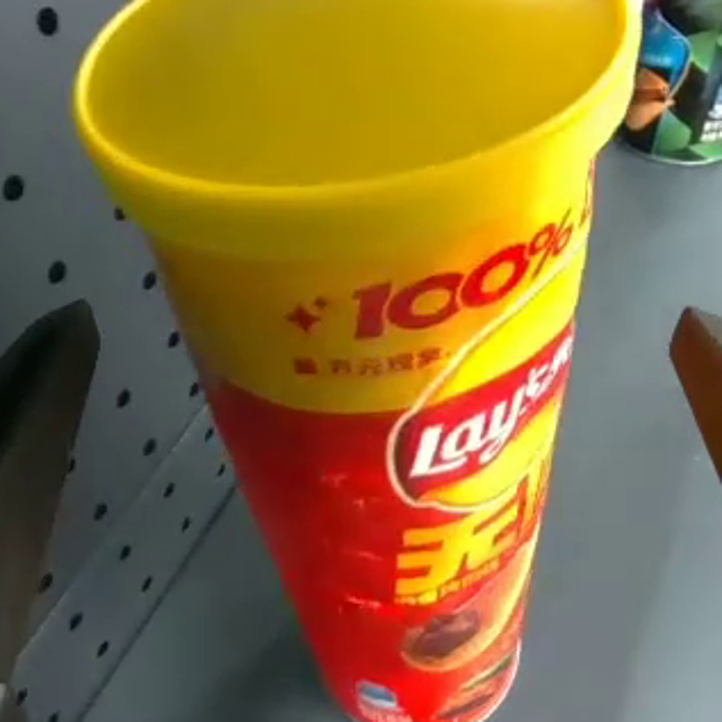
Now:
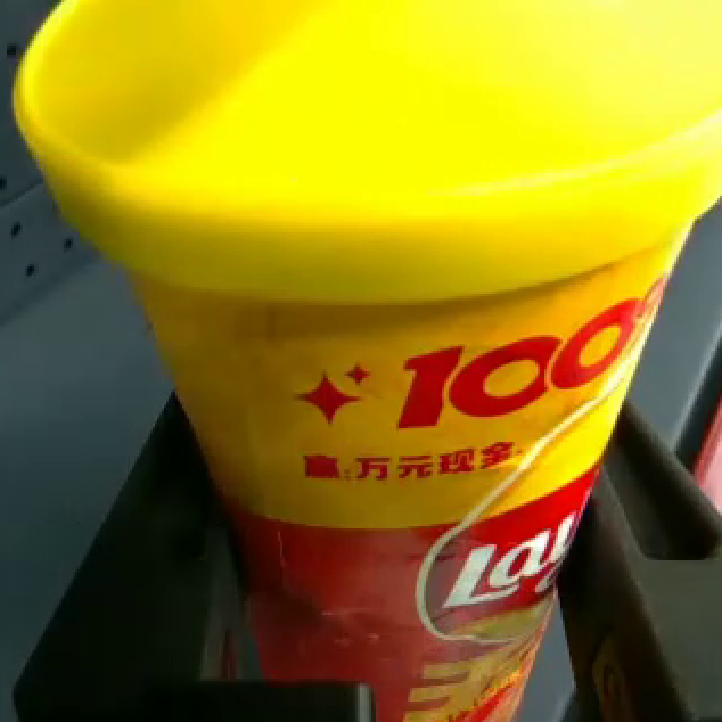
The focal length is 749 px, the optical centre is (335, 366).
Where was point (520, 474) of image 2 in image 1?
on the gripper
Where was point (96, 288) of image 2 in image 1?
hidden
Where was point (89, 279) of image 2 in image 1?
hidden
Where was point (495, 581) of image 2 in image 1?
on the gripper
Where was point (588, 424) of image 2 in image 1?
on the gripper
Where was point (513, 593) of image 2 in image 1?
on the gripper
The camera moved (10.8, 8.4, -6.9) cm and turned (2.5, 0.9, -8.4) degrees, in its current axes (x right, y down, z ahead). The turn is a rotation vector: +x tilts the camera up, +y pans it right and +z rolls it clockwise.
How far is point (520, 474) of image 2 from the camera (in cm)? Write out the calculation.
Match in image 1: it moves with the camera, so can't triangulate
Depth ≈ 7.4 cm
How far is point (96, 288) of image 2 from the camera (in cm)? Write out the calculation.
Match in image 1: hidden, so can't triangulate
Depth ≈ 37.7 cm
